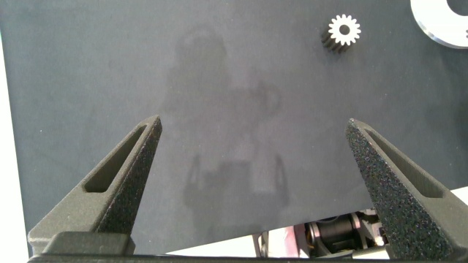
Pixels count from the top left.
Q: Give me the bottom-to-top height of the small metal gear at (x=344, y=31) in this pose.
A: 0.026 m
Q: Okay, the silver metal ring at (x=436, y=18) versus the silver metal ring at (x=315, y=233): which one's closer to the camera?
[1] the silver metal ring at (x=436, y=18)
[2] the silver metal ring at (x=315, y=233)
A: 1
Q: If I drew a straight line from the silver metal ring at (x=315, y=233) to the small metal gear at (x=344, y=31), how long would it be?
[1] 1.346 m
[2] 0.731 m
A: 2
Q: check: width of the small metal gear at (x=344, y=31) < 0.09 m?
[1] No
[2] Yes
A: 2
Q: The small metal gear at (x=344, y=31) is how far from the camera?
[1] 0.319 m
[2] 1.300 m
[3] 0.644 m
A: 1
